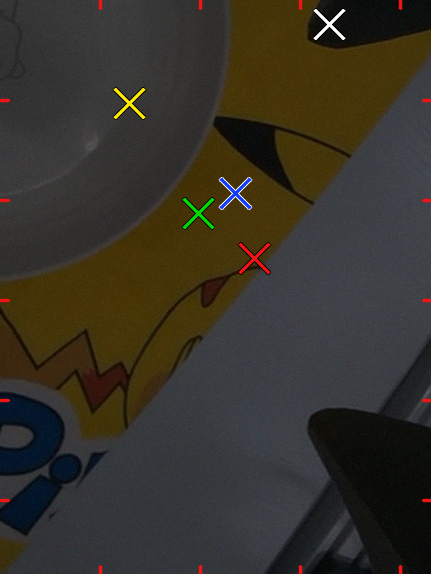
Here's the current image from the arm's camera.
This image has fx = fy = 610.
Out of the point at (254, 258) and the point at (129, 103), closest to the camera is the point at (129, 103).
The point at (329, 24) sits 12.7 cm from the camera.
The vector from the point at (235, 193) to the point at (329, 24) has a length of 18.3 cm.
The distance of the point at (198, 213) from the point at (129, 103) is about 6.7 cm.
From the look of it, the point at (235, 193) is 30.9 cm from the camera.
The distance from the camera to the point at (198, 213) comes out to 30.6 cm.
